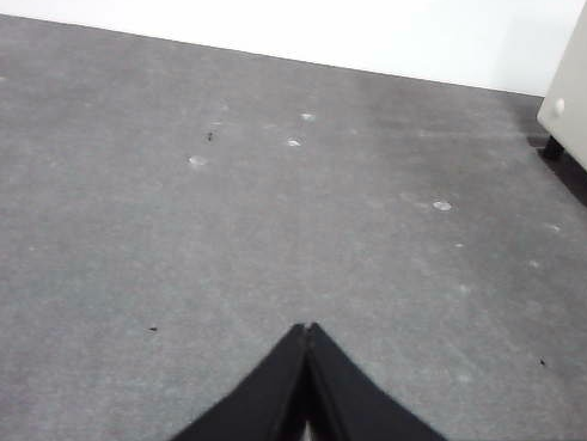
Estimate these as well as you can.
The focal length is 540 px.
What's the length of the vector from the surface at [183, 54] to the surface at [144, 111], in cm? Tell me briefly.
Measured point to point, the surface at [183, 54] and the surface at [144, 111] are 18.8 cm apart.
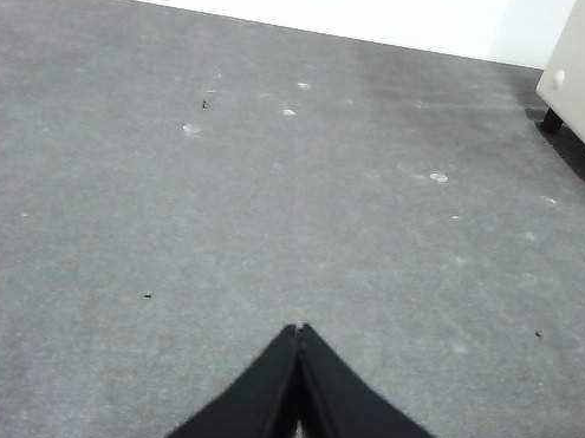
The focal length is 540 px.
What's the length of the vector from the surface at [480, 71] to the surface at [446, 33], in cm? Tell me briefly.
Measured point to point, the surface at [480, 71] and the surface at [446, 33] are 7.6 cm apart.
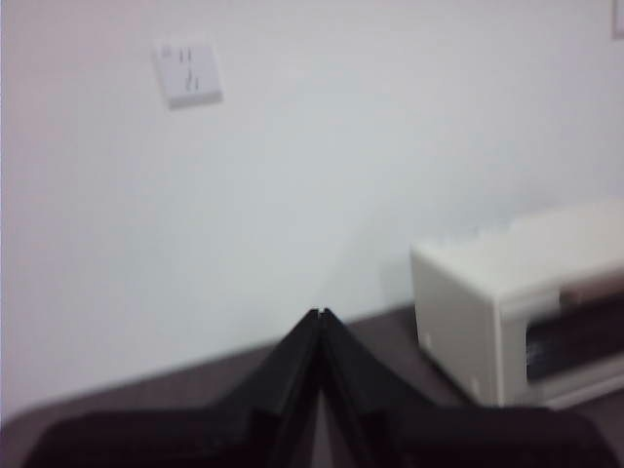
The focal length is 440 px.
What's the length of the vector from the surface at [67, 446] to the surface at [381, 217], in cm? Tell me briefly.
Measured point to point, the surface at [67, 446] and the surface at [381, 217] are 80.5 cm apart.
